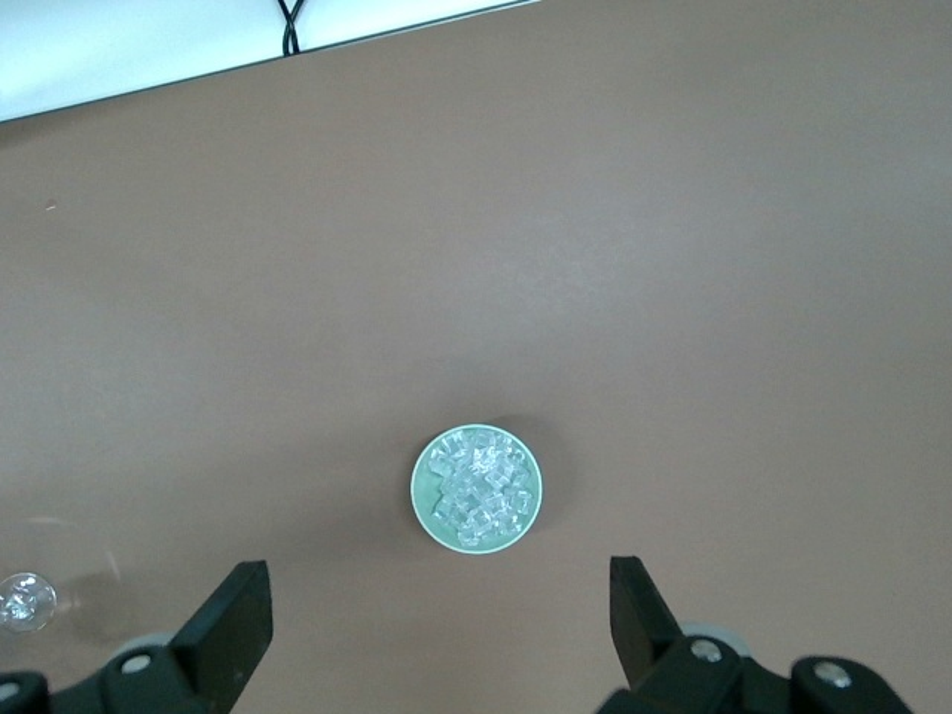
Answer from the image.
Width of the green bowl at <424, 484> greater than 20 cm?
nope

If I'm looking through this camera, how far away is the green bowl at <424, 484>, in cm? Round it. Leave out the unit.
60

